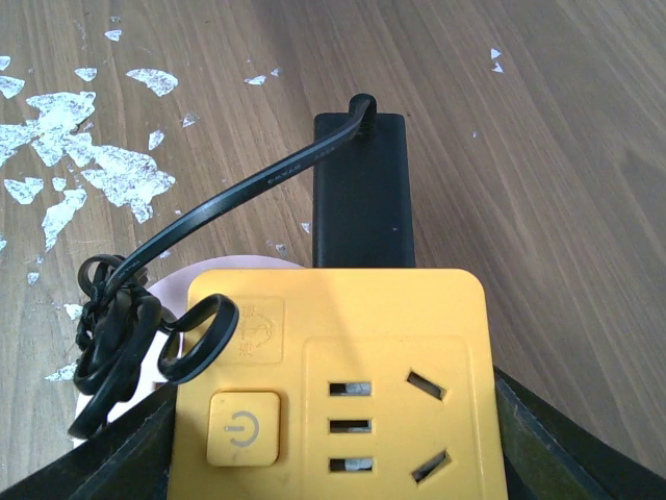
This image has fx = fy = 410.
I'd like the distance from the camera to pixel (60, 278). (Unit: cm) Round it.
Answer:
17 cm
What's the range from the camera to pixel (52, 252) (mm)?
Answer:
174 mm
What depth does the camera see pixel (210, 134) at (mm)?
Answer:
194 mm
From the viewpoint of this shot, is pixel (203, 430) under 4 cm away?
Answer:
no
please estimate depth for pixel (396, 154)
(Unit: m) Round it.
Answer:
0.11 m
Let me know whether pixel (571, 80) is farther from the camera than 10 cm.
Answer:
yes
